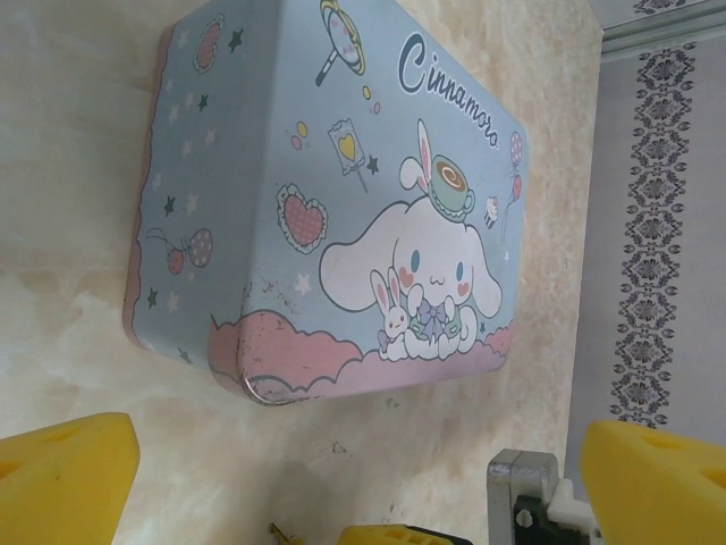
Centering the tool tip on the pale blue tin at [329, 204] calls for a sideways translation of 0.009 m left.
In the gripper's forward direction, the gap from the tips to the pale blue tin at [329, 204] measures 0.055 m.
